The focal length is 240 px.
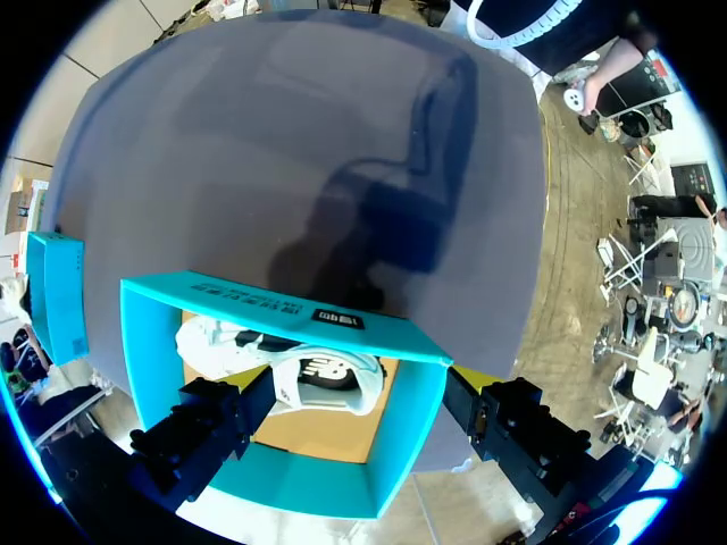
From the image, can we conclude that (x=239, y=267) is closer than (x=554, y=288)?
Yes

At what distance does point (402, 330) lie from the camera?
0.893 ft

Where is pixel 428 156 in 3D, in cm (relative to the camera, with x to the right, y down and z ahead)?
(10.3, -18.8, 32.6)

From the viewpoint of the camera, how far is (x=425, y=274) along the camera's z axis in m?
0.339

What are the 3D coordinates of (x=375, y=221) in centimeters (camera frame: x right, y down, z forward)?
(1.9, -7.8, 32.8)

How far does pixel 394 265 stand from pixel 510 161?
0.296 meters

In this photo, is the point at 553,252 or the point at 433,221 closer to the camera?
the point at 433,221

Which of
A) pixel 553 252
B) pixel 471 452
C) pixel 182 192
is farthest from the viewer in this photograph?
pixel 553 252

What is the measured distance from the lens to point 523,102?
0.332 metres

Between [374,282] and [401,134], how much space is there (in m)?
0.232

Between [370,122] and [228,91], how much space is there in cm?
27.6

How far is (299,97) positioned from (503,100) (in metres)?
0.403

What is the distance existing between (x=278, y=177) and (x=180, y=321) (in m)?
0.279

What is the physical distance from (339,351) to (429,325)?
164 mm

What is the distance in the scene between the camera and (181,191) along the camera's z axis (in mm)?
297

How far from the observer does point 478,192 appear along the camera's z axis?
1.106 feet

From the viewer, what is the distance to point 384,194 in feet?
1.069

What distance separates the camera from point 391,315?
339 millimetres

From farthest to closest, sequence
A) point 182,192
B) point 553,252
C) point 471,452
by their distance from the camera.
point 553,252
point 471,452
point 182,192

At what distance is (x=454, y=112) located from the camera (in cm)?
32.3

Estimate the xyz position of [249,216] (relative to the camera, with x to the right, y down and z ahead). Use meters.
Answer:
(-0.162, -0.089, 0.312)

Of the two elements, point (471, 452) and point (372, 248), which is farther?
point (471, 452)

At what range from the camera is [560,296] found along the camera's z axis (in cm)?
122.9
